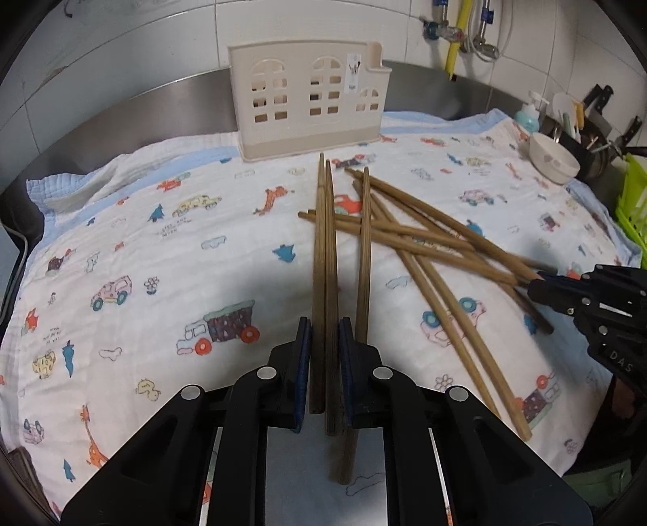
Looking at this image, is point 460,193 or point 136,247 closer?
point 136,247

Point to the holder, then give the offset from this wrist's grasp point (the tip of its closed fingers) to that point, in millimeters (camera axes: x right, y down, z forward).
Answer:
(309, 101), offset (-17, -210, 103)

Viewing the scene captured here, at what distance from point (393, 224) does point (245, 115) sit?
0.627 ft

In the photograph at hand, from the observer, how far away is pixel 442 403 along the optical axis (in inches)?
2.60

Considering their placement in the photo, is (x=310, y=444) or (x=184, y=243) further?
(x=184, y=243)

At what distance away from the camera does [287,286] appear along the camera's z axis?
16.0 centimetres

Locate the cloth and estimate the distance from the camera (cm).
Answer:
(142, 243), 18.1 cm

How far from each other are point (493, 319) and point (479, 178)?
215mm

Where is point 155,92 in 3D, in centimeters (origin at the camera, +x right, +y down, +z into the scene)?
(-22.0, -21.9, 20.9)

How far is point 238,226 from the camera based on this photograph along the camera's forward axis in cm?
19.5

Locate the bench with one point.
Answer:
(121, 121)

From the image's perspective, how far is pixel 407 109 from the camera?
40.5 centimetres

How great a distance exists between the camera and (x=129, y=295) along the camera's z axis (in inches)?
5.78

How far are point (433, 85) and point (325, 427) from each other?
56.6 centimetres

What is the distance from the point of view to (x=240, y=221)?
199mm

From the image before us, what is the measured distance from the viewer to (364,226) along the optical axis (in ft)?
0.61

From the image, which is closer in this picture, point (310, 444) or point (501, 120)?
point (310, 444)

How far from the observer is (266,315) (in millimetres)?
146

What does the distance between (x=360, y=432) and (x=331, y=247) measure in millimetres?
120

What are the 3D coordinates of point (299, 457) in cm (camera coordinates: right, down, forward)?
(-1.3, 9.7, 9.5)
